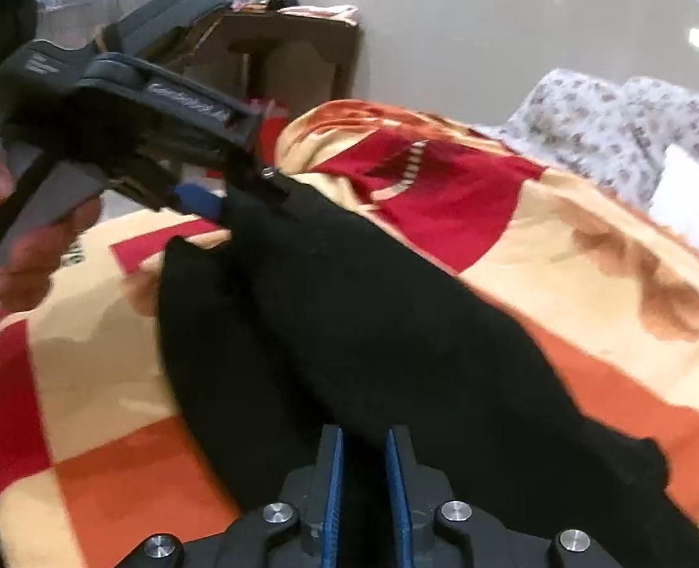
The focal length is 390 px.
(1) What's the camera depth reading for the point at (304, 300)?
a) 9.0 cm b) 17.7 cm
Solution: b) 17.7 cm
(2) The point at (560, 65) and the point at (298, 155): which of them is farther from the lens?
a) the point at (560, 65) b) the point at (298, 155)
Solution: a) the point at (560, 65)
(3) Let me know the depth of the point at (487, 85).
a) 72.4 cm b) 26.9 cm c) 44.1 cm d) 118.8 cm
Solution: d) 118.8 cm
